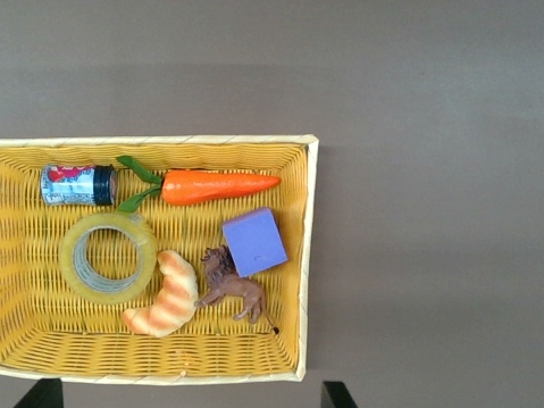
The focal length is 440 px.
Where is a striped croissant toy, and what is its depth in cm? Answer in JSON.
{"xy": [173, 308], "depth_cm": 53.8}
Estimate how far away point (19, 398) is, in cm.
59.8
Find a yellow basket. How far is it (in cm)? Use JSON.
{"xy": [44, 332], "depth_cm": 58.1}
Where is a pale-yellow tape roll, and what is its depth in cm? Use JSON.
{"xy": [105, 291], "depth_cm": 52.5}
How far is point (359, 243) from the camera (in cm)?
56.3
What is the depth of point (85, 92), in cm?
53.6
